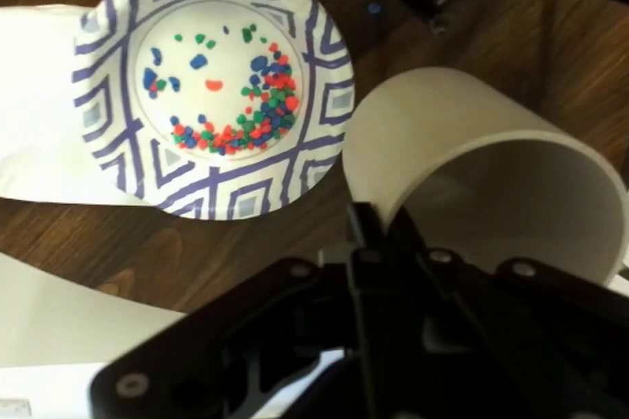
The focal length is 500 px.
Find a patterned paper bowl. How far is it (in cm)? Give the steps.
Location: (322, 160)
Edges: (77, 90), (354, 96)
Apparent size = sqrt((354 - 77)^2 + (96 - 90)^2) = 277 px
True size: about 14.8 cm
Distance from the camera = focal length * true size / apparent size = 500 * 14.8 / 277 = 26.7 cm
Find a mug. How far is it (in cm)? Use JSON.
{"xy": [525, 200], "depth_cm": 20.5}
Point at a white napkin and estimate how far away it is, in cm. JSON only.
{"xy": [7, 99], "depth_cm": 29.9}
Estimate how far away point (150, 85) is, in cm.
30.0
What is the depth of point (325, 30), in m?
0.256
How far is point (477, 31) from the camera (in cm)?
29.2
